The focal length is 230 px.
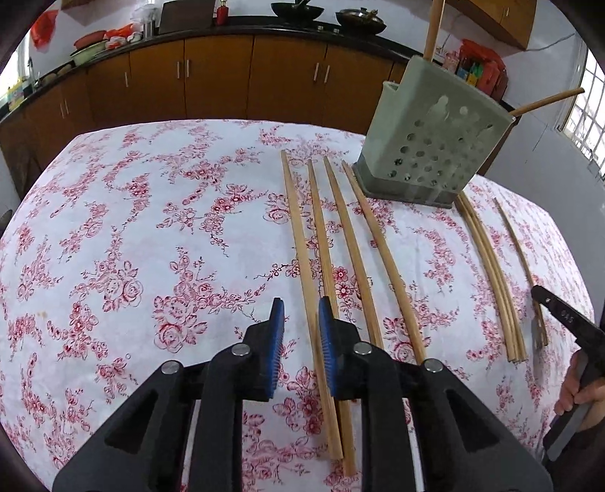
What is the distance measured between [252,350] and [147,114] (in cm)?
161.9

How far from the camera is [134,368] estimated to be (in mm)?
97

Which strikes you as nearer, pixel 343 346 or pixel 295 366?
pixel 343 346

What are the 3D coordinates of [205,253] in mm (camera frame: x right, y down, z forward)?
(-68, 5, 154)

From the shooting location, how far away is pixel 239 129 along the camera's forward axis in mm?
257

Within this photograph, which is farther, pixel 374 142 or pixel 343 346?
pixel 374 142

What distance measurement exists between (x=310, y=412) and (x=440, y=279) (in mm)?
150

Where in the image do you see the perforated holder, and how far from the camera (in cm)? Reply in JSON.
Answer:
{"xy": [431, 151], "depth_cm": 17.8}

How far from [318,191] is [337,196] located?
1.8cm

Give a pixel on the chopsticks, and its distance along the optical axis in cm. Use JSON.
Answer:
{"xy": [350, 242], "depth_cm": 18.0}

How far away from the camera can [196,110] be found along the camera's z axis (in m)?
1.12

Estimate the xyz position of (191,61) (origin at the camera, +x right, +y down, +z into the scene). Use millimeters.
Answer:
(-595, -996, 853)

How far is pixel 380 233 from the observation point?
188mm

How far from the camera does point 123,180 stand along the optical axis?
7.23 inches

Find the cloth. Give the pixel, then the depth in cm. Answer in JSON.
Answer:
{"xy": [151, 226], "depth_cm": 15.9}

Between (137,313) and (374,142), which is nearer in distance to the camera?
(137,313)

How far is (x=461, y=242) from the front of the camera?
0.694 feet

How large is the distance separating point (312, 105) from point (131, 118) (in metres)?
1.18

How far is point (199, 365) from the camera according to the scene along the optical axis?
71 mm

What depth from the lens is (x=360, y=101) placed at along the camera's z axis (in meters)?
1.14
